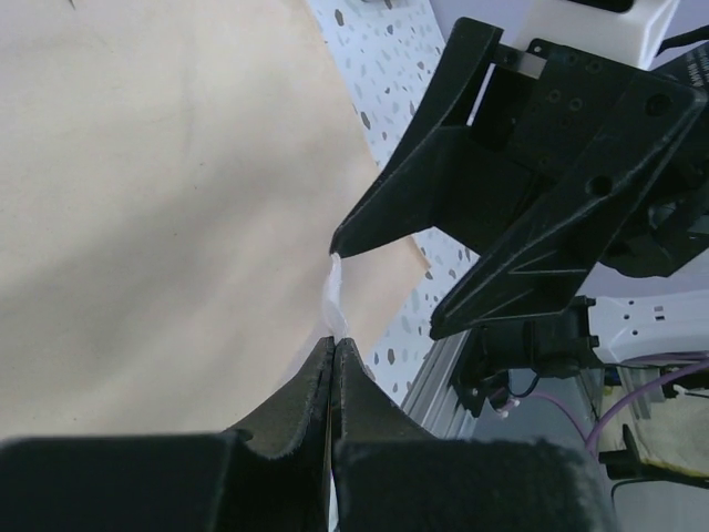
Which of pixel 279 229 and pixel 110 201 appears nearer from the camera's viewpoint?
pixel 110 201

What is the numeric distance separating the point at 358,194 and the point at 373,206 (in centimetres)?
23.9

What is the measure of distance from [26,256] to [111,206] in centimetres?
5.0

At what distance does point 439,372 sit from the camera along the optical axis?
0.492 metres

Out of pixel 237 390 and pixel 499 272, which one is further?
pixel 237 390

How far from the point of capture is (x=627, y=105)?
15.4cm

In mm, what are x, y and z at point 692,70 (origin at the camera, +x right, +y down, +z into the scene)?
(157, -95, 203)

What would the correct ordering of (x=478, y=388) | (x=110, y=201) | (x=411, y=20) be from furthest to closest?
1. (x=411, y=20)
2. (x=478, y=388)
3. (x=110, y=201)

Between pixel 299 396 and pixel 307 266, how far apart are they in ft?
0.870

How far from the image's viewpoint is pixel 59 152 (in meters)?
0.224

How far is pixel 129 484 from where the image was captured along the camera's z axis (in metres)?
0.031

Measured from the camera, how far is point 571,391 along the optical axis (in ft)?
2.656

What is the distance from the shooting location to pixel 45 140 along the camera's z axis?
22.1cm

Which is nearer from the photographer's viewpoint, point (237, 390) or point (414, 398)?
point (237, 390)

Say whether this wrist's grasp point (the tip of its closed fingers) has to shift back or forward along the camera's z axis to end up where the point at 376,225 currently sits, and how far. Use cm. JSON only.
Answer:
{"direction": "forward", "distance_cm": 4.6}

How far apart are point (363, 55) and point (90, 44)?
305mm

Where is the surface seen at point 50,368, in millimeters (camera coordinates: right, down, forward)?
(-150, 48, 206)

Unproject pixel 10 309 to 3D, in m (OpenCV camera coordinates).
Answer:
(-0.163, 0.019, 0.198)

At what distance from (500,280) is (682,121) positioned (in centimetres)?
8.1

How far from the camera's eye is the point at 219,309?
284 mm

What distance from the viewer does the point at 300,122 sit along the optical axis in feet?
1.226

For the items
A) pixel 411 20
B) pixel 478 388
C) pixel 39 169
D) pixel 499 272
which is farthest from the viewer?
pixel 411 20

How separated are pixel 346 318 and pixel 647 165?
0.266m

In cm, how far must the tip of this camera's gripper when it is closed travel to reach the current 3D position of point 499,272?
6.3

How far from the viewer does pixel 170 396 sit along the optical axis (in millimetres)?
249

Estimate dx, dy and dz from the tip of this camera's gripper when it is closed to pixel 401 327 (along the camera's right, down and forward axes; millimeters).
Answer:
(49, 36, 302)

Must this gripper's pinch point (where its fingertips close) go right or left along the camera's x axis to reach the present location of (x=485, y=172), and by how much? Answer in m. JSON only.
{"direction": "right", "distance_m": 0.069}
